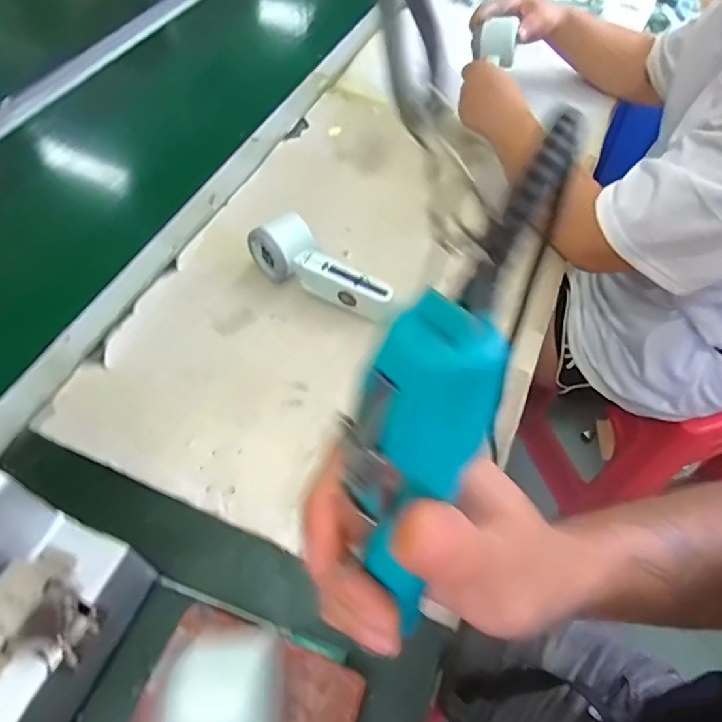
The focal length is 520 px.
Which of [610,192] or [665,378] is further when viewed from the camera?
[665,378]

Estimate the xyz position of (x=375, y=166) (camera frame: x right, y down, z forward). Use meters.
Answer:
(0.020, -0.279, 0.748)

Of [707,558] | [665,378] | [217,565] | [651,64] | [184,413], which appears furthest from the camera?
[651,64]

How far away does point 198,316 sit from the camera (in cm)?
53.5

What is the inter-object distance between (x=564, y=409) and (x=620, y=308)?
0.62 m

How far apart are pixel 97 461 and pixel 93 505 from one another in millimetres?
41

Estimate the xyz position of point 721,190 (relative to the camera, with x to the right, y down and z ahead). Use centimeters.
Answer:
(33.1, -15.7, 47.8)

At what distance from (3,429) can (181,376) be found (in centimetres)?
14.8

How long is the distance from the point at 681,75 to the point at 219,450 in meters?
0.78

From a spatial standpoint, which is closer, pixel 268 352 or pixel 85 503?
pixel 85 503

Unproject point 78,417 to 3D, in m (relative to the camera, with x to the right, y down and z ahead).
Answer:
(-0.257, 0.051, 0.474)

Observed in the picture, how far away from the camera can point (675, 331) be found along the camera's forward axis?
678 mm

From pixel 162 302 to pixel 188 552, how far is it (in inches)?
10.22

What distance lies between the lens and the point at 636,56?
0.78m

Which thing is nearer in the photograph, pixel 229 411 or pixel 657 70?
pixel 229 411

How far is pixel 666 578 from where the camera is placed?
0.28 metres

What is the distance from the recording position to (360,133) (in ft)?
2.47

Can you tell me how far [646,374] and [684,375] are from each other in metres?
0.04

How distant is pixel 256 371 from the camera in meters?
0.51

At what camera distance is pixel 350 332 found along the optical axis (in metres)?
0.54

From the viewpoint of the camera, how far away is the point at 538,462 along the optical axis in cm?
113.0

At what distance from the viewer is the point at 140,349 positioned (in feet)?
1.68

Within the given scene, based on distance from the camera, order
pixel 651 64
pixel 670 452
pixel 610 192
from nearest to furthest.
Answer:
pixel 610 192 → pixel 651 64 → pixel 670 452
